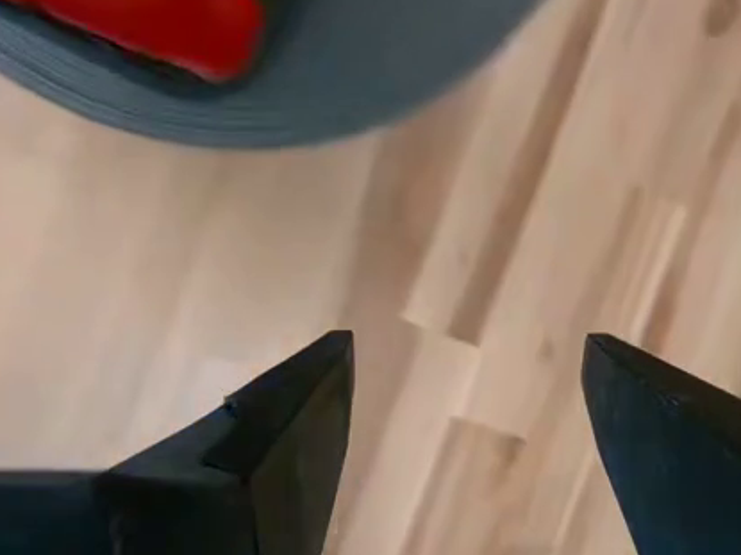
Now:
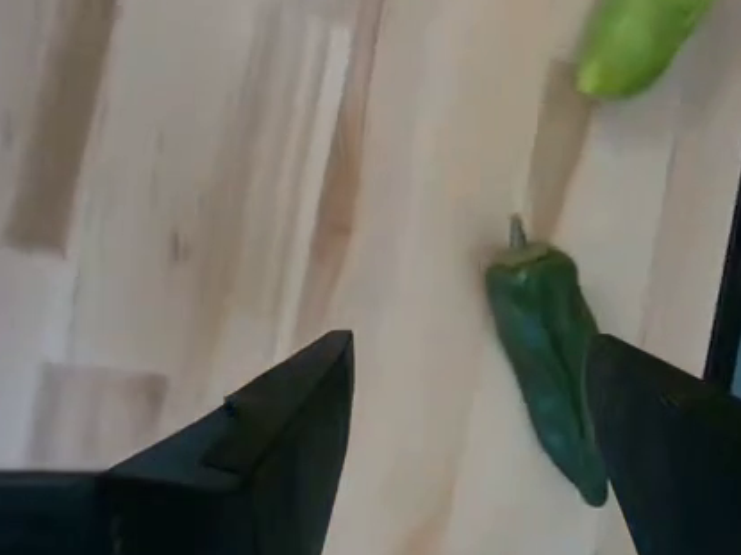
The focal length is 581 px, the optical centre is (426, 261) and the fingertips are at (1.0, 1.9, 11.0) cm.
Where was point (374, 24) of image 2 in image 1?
[703, 202]
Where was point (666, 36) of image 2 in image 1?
out of view
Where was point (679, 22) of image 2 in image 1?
out of view
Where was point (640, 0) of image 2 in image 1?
out of view
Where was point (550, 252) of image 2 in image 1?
out of view
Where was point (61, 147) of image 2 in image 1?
[490, 274]
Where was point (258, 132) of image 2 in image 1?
[613, 273]
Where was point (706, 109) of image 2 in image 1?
out of view
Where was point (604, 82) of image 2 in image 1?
out of view
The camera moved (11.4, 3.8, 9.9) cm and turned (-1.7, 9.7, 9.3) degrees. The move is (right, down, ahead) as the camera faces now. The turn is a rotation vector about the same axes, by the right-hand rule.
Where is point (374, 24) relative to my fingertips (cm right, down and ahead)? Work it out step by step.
Same point in image 1: (703, 202)
Lens distortion: small
Without the rotation = (703, 202) rotated by (1.7, -9.7, -9.3) degrees = (578, 155)
Shift in x = 578 − 374 = 204 px
Pixels from centre = 578 − 426 = 152 px
Depth = (focal length × move right − pixels from centre × move ahead) / shift = (581 × 11.4 − 152 × 9.9) / 204 = (6623.4 − 1504.8) / 204 = 5118.6 / 204 = 25.1 cm
Right of the camera = (x − centre x) × depth / focal length = (374 − 426) × 25.1 / 581 = -2.2 cm
Down from the camera = (y − centre y) × depth / focal length = (24 − 261) × 25.1 / 581 = -10.2 cm
From the fingertips = (right, down, depth) − fingertips = (-2.2, -10.2, 25.1) − (1.0, 1.9, 11.0) = (-3.2, -12.1, 14.1) cm
Between the fingers? no
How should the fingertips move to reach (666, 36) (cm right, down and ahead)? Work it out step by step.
Same point in image 1: out of view, so can't triangulate
Depth by eye ≈ 25.3 cm
Right of the camera ≈ 10.6 cm
Down from the camera ≈ -9.9 cm
From the fingertips = (right, down, depth) − fingertips = (10.6, -9.9, 25.3) − (1.0, 1.9, 11.0) = (9.6, -11.8, 14.3) cm
Between the fingers? no
